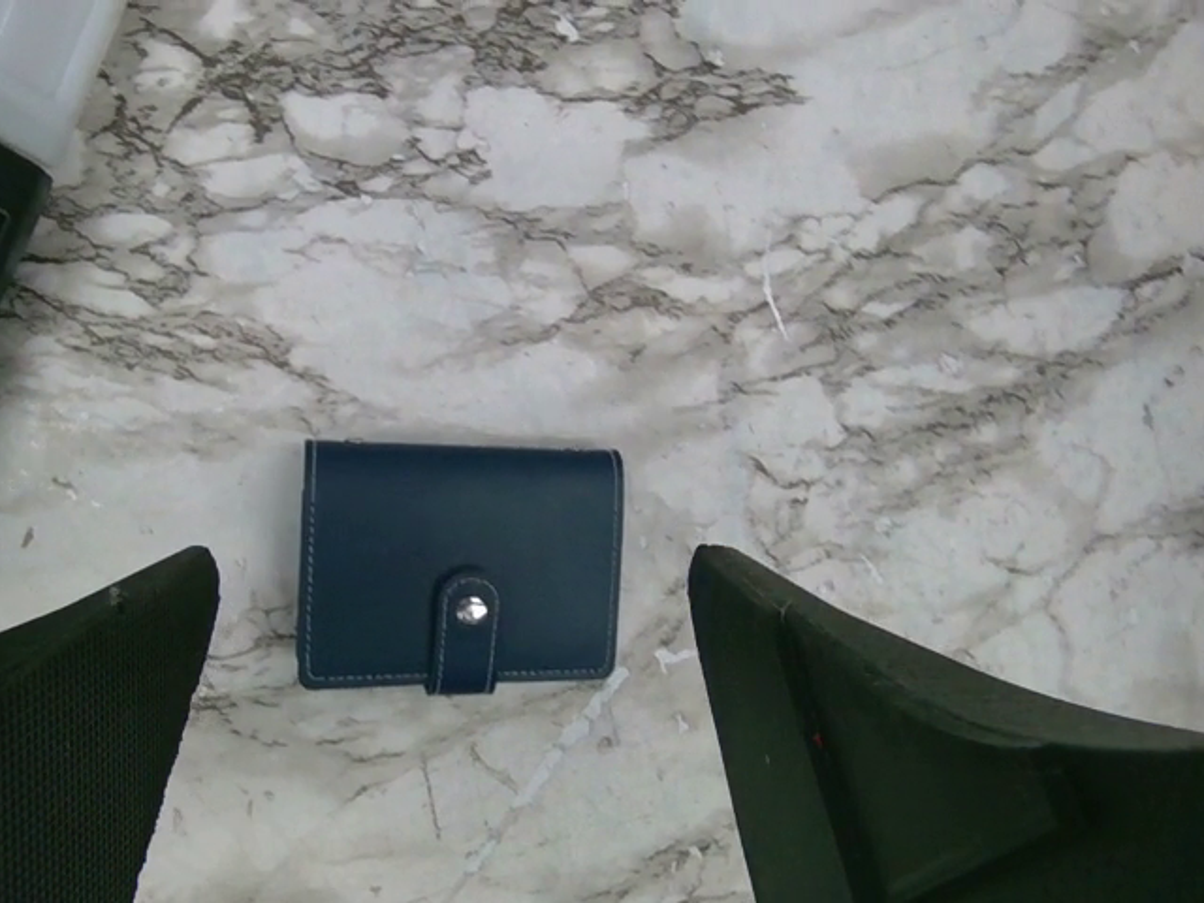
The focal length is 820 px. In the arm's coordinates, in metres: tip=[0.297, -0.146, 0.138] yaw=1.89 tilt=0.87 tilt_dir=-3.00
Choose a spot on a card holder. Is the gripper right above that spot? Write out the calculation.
Card holder: pixel (459, 535)
Spot straight below the gripper: (394, 512)
Gap right in the image ≈ 0.020 m
Gap up in the image ≈ -0.008 m
Image right, in the arm's axes = (cos(yaw), sin(yaw)) = (cos(1.89), sin(1.89)) = (-0.314, 0.949)
Image up, in the arm's axes = (-sin(yaw), cos(yaw)) = (-0.949, -0.314)
Move = gap right * image right + gap up * image up = 0.020 * (-0.314, 0.949) + (-0.008) * (-0.949, -0.314) = (0.001, 0.021) m
Goal = tip + move = (0.297, -0.146) + (0.001, 0.021) = (0.298, -0.125) m
Length of the move = sqrt(0.001^2 + 0.021^2) = 0.021 m
Lined up (within 0.02 m)? 0.021 >= 0.02, so no
